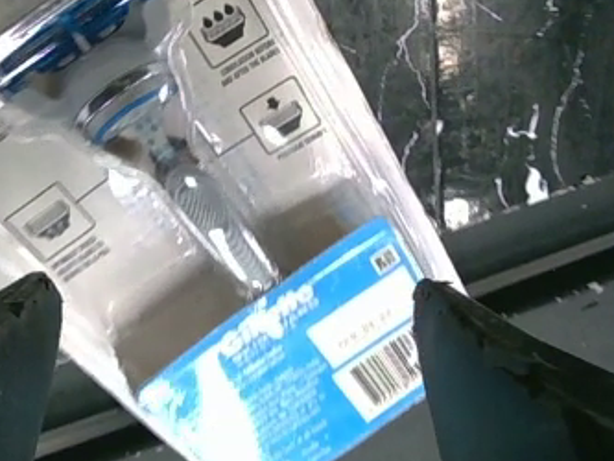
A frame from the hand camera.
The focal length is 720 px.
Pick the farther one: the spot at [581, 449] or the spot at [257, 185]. The spot at [257, 185].
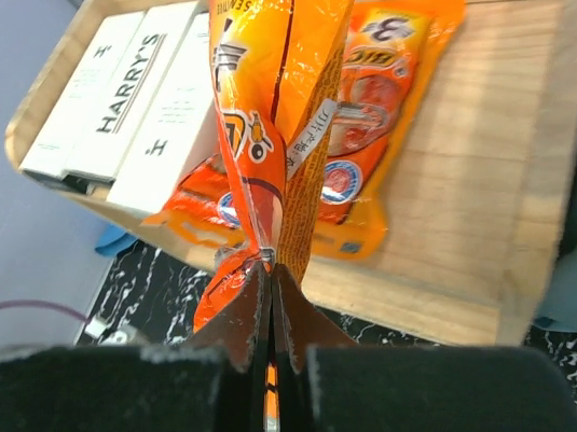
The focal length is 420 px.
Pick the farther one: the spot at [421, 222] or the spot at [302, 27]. The spot at [421, 222].
